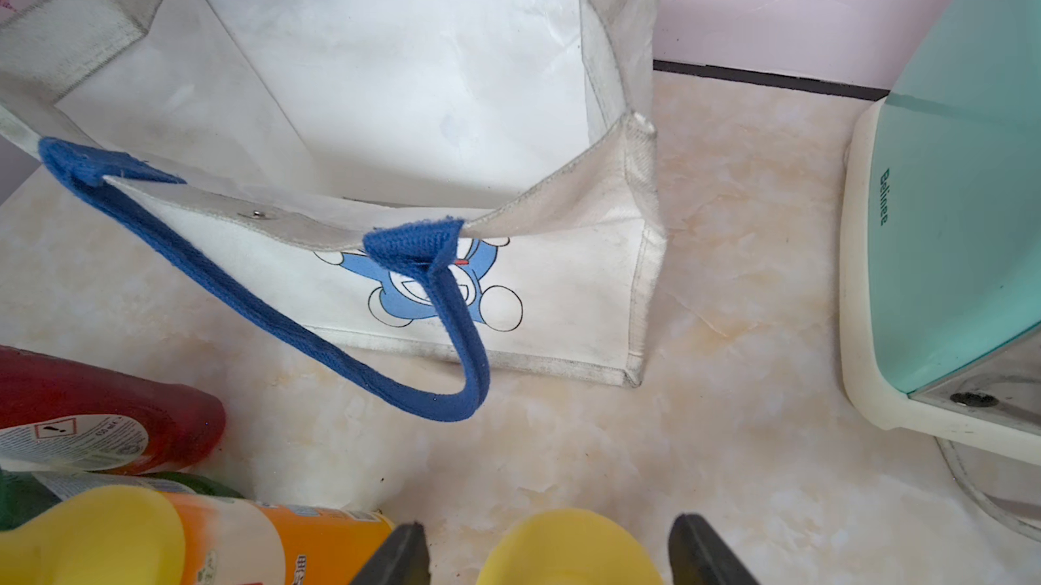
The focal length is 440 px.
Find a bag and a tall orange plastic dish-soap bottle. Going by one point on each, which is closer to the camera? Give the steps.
Bag: pixel (344, 99), depth ≈ 35.3 cm
Tall orange plastic dish-soap bottle: pixel (139, 581), depth ≈ 12.7 cm
Comparison: 12.7 < 35.3
Closer: tall orange plastic dish-soap bottle
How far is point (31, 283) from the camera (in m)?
0.446
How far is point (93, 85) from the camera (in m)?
0.216
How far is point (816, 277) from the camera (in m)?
0.358
